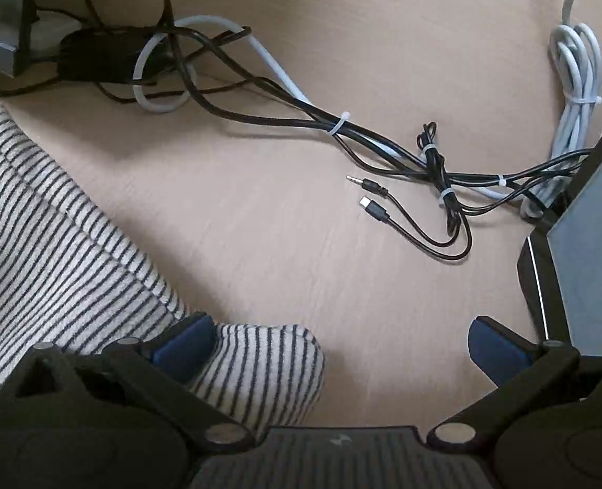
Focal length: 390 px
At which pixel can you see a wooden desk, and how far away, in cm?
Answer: [310, 3], 28.8 cm
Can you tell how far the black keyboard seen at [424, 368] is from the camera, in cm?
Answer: no black keyboard in this image
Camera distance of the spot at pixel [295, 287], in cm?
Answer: roughly 23.0 cm
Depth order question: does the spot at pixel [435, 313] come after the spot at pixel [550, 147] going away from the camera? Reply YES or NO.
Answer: NO
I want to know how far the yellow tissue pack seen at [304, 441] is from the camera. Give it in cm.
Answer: yellow tissue pack not found
